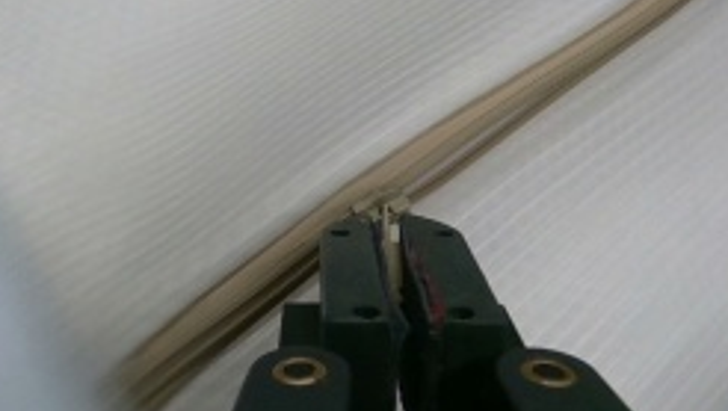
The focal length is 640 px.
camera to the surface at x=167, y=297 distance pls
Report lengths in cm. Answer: 13.5 centimeters
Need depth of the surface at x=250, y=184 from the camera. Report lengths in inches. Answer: 6.4 inches
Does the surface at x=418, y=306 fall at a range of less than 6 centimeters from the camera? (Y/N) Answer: N
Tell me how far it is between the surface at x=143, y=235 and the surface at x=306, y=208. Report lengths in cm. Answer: 4.1 centimeters
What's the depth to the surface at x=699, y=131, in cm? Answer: 20.9 centimeters
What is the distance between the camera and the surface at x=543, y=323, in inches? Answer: 6.5 inches
